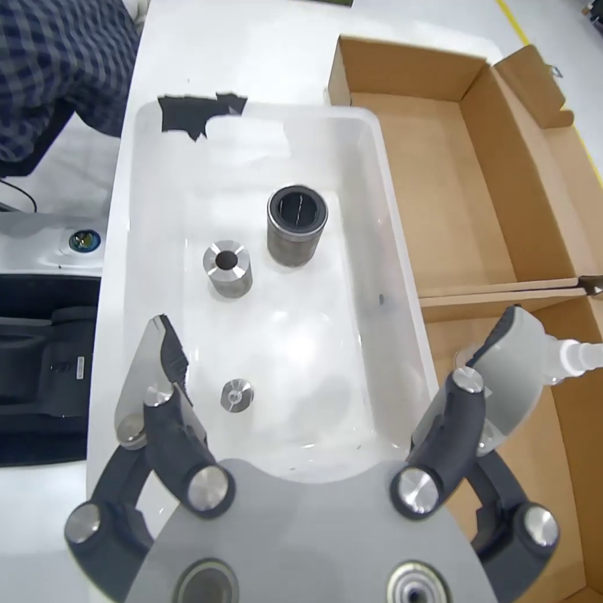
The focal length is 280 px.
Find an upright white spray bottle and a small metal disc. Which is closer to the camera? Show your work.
Upright white spray bottle: pixel (574, 355), depth ≈ 18.1 cm
Small metal disc: pixel (237, 396), depth ≈ 20.9 cm
Depths: 18.1 < 20.9
Closer: upright white spray bottle
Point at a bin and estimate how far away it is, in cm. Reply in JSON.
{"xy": [395, 244], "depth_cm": 21.3}
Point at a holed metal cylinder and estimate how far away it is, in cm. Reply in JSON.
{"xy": [228, 269], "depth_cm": 24.6}
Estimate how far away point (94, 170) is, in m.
0.859
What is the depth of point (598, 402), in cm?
25.8
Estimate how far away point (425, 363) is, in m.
0.191
